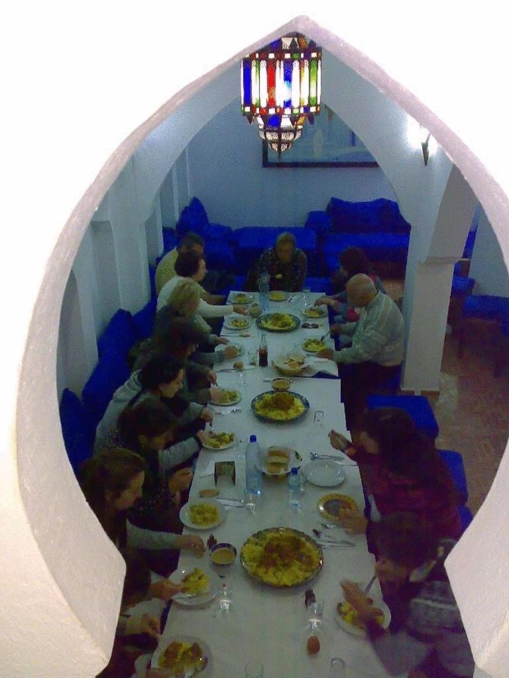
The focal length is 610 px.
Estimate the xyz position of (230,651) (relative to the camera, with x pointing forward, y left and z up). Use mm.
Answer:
(2684, 104, -1378)

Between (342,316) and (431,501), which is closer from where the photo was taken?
(431,501)

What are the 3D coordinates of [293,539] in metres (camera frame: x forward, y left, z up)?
(3.17, -0.21, -1.05)

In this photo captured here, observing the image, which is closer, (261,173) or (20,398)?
(20,398)

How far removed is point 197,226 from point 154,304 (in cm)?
358

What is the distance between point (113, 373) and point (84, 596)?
3871 millimetres

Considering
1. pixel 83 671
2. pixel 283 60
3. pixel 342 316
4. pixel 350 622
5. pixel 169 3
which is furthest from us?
pixel 342 316

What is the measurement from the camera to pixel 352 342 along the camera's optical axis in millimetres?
5508

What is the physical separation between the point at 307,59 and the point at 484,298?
5043 millimetres

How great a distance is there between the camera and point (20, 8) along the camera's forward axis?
3.48 ft

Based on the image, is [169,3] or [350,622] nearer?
[169,3]

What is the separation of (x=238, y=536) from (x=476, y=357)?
16.6 ft

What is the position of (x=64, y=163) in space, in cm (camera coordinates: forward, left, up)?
(110, 34, 32)

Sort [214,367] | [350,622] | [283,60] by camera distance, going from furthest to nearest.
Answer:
[214,367]
[283,60]
[350,622]

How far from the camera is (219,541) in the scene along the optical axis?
10.8 feet

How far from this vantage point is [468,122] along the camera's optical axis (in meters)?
1.07

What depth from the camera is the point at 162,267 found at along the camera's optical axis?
7.03 metres

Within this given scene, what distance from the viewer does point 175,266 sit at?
5.99 m

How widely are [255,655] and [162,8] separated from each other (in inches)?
99.9

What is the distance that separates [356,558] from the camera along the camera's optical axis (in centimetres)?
313

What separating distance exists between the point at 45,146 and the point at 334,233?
10265 millimetres

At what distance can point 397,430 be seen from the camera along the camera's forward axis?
3314 mm

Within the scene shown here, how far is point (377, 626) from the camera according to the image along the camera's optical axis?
268 cm
